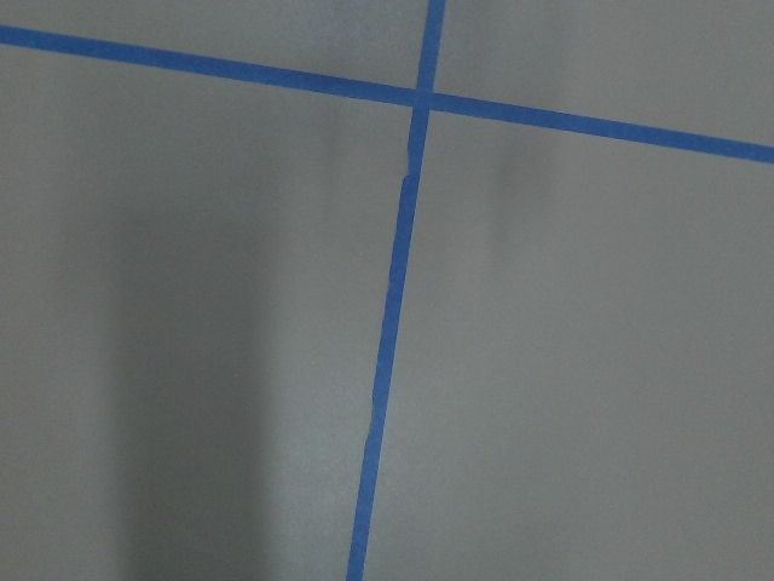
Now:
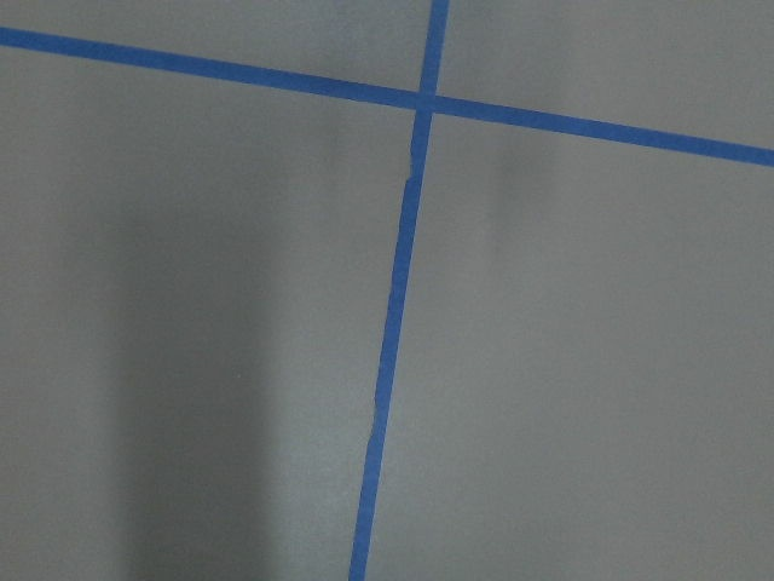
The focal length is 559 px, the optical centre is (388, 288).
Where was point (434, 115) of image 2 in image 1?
[432, 112]
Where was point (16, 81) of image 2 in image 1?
[11, 79]
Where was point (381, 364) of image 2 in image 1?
[379, 363]
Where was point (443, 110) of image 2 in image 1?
[440, 107]
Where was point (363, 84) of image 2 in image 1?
[360, 81]
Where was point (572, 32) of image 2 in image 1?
[571, 28]
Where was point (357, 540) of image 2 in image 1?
[355, 539]
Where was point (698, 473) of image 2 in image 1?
[698, 473]
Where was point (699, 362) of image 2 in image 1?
[699, 361]
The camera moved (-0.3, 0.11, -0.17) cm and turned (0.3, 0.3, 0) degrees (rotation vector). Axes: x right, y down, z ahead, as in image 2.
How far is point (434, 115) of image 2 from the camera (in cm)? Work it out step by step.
Match in image 1: (432, 112)
Lens distortion: small
Without the rotation = (432, 112) rotated by (-0.3, -0.3, 0) degrees = (429, 115)
Shift in x = 429 - 434 = -5 px, too small to triangulate
Depth by eye ≈ 32.8 cm
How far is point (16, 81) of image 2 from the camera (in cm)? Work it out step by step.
Match in image 1: (11, 79)
Lens distortion: small
Without the rotation = (11, 79) rotated by (-0.3, -0.3, 0) degrees = (7, 82)
Shift in x = 7 - 16 = -9 px, too small to triangulate
Depth by eye ≈ 31.0 cm
